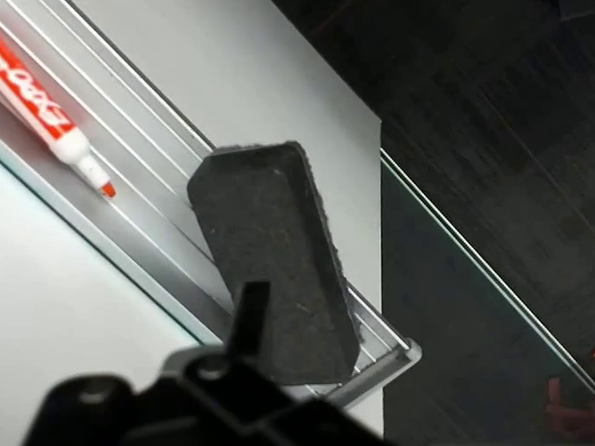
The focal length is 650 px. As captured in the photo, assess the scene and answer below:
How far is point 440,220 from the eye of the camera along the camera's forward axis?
4.879 feet

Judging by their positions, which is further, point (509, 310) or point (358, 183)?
point (509, 310)

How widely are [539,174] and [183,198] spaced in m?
1.236

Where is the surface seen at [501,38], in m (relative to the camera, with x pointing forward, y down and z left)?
(1.322, -0.376, -0.414)

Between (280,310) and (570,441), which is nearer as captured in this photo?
(280,310)

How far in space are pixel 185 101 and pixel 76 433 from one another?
0.526 meters

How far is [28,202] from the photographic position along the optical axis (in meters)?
0.308

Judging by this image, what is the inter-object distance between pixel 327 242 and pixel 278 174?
0.044 metres

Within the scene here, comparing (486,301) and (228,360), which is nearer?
(228,360)

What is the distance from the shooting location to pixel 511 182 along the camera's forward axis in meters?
1.435

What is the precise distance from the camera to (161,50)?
646 mm

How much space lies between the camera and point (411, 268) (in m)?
1.541

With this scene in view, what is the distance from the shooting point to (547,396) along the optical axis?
5.359 feet

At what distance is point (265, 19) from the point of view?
3.750 feet

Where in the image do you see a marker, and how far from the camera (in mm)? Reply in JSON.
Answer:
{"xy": [15, 85], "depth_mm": 311}

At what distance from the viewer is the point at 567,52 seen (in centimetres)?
131.8

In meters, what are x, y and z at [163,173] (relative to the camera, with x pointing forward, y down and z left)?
(0.335, -0.025, 0.068)

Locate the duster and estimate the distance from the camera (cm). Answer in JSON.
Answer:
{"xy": [273, 259], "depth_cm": 30.6}

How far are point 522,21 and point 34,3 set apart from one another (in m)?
1.191
